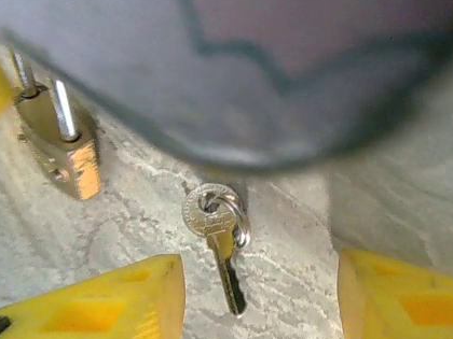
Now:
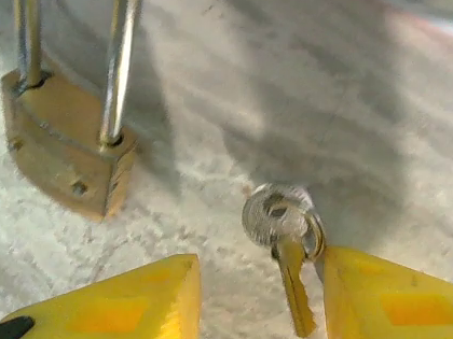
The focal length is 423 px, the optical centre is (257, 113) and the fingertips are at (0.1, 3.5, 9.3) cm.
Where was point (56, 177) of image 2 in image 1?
[45, 165]
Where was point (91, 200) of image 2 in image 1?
[67, 184]
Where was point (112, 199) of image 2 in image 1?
[81, 184]
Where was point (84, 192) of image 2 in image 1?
[61, 176]
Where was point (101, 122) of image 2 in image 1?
[58, 124]
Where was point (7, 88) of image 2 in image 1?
[12, 99]
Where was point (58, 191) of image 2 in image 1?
[48, 175]
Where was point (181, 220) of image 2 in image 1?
[141, 205]
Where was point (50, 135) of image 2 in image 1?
[33, 133]
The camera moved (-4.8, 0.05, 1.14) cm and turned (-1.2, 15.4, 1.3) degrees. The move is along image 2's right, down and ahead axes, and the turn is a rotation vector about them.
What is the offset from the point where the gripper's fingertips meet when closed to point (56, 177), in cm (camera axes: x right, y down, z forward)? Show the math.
Match in image 1: (45, 165)
Lens distortion: small
Corrected for the turn = (45, 165) rotated by (1.2, -15.4, -1.3) degrees = (-122, 173)
Parallax in x = -122 - 56 = -178 px
Pixels from centre = -122 - 257 = -379 px
Depth = (focal length * move right - pixels from centre * move ahead) / parallax = (423 * (-4.8) - (-379) * 1.14) / (-178) = (-2030.4 - (-432.06)) / (-178) = -1598.34 / (-178) = 9.0 cm
Right of the camera = (x - centre x) * depth / focal length = (56 - 257) * 9.0 / 423 = -4.3 cm
Down from the camera = (y - centre y) * depth / focal length = (177 - 113) * 9.0 / 423 = 1.4 cm
Offset = (right, down, depth) - fingertips = (-4.3, 1.4, 9.0) - (0.1, 3.5, 9.3) = (-4.4, -2.1, -0.3) cm
Between the fingers? no
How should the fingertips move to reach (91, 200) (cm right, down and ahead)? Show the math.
Match in image 1: (67, 184)
Lens distortion: small
Corrected for the turn = (67, 184) rotated by (1.2, -15.4, -1.3) degrees = (-90, 193)
Parallax in x = -90 - 91 = -181 px
Pixels from centre = -90 - 257 = -347 px
Depth = (focal length * move right - pixels from centre * move ahead) / parallax = (423 * (-4.8) - (-347) * 1.14) / (-181) = (-2030.4 - (-395.58)) / (-181) = -1634.82 / (-181) = 9.0 cm
Right of the camera = (x - centre x) * depth / focal length = (91 - 257) * 9.0 / 423 = -3.5 cm
Down from the camera = (y - centre y) * depth / focal length = (200 - 113) * 9.0 / 423 = 1.9 cm
Offset = (right, down, depth) - fingertips = (-3.5, 1.9, 9.0) - (0.1, 3.5, 9.3) = (-3.6, -1.6, -0.3) cm
Between the fingers? maybe
